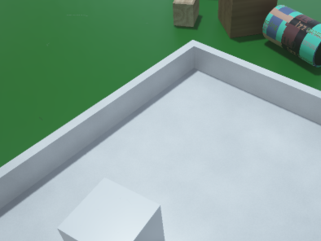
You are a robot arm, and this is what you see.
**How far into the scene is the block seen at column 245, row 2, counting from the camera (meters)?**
It's about 0.34 meters away.

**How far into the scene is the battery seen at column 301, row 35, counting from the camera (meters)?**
It's about 0.31 meters away.

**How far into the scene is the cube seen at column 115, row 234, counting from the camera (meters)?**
It's about 0.17 meters away.

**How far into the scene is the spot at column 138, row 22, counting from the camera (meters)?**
It's about 0.40 meters away.

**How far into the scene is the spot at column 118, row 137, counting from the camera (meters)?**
It's about 0.27 meters away.

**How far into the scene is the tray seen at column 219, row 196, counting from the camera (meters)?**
It's about 0.22 meters away.

